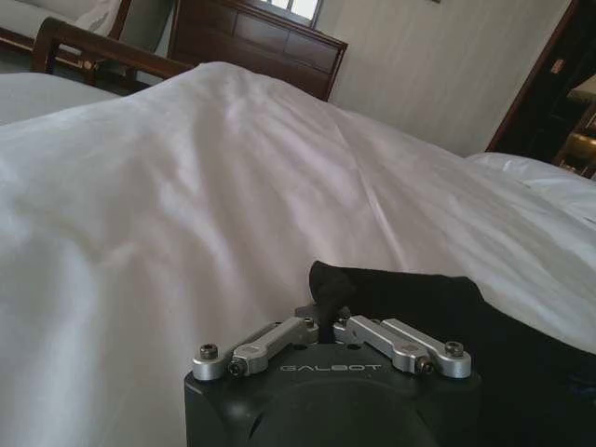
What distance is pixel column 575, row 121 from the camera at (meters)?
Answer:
2.955 meters.
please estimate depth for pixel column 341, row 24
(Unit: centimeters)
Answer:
288.1 centimeters.
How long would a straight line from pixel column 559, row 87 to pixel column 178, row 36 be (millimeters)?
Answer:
2938 millimeters.
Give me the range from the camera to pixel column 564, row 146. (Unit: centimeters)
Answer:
209.6 centimeters.
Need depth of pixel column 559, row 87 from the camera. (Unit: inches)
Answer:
115.0 inches.
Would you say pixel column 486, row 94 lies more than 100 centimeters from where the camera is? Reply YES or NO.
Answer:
YES.
